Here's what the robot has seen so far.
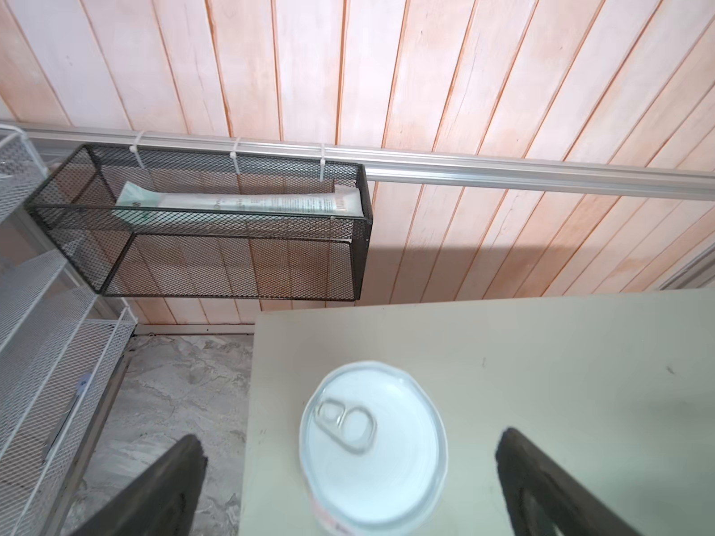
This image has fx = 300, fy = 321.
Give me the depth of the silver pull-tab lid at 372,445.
0.149 m from the camera.
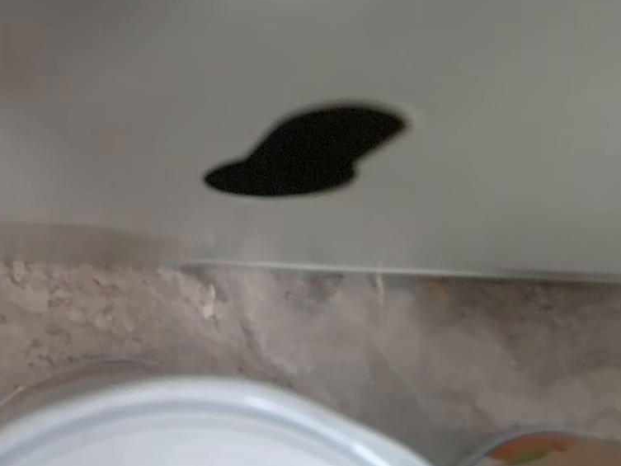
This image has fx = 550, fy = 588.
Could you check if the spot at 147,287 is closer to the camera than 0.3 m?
yes
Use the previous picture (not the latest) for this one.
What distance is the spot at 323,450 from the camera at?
I'd estimate 0.146 m.
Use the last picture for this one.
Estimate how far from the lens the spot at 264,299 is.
Roughly 0.121 m.
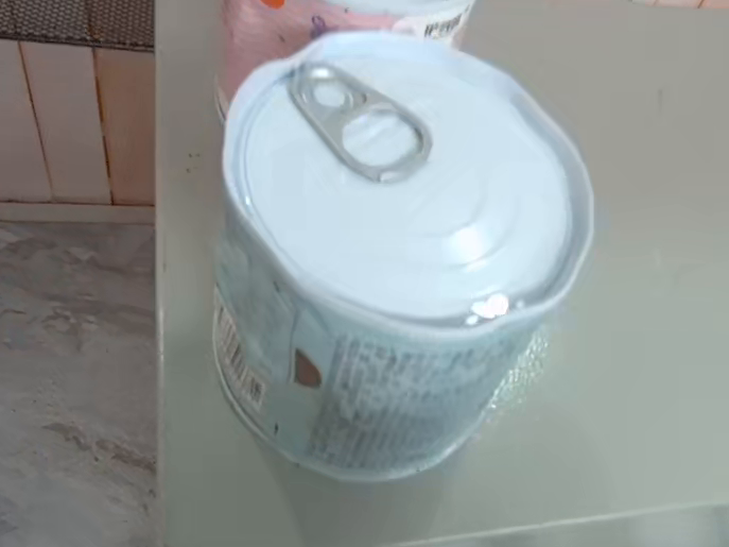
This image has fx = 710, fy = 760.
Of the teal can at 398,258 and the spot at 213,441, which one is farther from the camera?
My answer is the spot at 213,441.
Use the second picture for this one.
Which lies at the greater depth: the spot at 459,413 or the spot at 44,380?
The farther one is the spot at 459,413.
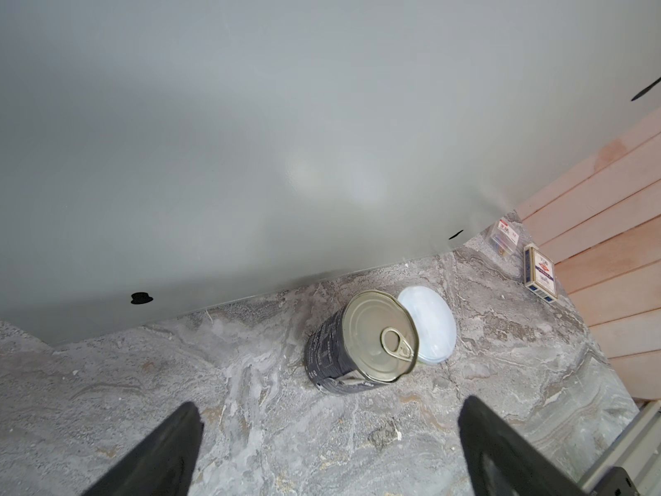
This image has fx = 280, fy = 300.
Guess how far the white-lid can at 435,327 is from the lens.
I'd estimate 0.283 m.
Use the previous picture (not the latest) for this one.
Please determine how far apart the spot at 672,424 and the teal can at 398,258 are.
About 0.109 m apart.
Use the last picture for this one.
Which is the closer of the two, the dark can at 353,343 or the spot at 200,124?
Looks like the spot at 200,124.
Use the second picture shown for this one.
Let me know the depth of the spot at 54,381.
Its depth is about 0.100 m.
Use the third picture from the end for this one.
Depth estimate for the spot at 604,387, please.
I'd say 0.152 m.
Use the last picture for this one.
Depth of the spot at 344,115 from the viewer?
Somewhere near 0.134 m.
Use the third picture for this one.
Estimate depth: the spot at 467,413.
Its depth is about 0.159 m.
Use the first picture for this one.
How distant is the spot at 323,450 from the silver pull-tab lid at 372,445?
About 0.024 m, straight-line.
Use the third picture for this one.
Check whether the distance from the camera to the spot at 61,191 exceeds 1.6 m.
no
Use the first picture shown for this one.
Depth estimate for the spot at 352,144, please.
Close to 0.424 m.
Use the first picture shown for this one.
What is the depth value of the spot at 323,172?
Roughly 0.385 m from the viewpoint.
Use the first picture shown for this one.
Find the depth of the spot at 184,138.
0.377 m, roughly.
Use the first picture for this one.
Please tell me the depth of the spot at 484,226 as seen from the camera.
The depth is 0.549 m.
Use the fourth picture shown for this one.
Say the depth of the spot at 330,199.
Its depth is about 0.194 m.
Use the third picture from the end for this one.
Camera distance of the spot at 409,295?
0.135 m or so.
